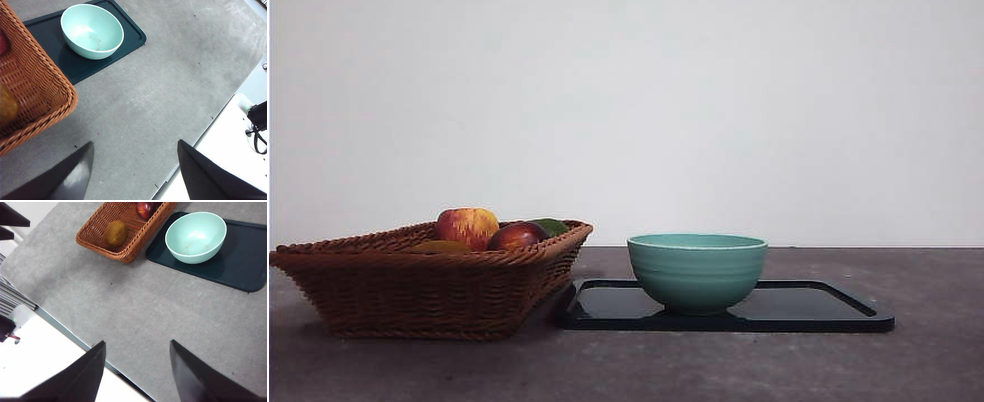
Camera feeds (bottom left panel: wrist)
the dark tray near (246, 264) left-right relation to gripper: right
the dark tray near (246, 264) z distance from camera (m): 0.374
